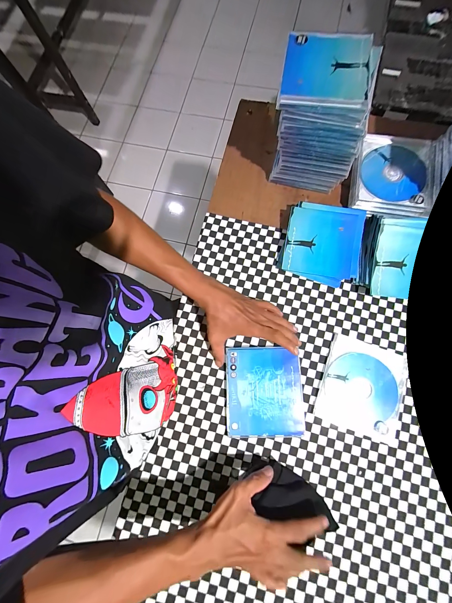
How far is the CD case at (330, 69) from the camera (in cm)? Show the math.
Edges: (282, 69), (377, 69)
Physical size: about 13.5 cm
Apparent size = 377 - 282 = 95 px
Focal length: about 240 px
Distance = focal length * physical size / apparent size = 240 * 13.5 / 95 = 34.1 cm
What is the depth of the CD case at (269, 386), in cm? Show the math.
Edges: (265, 347), (265, 437)
Physical size: about 15.0 cm
Apparent size = 437 - 347 = 90 px
Distance = focal length * physical size / apparent size = 240 * 15.0 / 90 = 40.0 cm
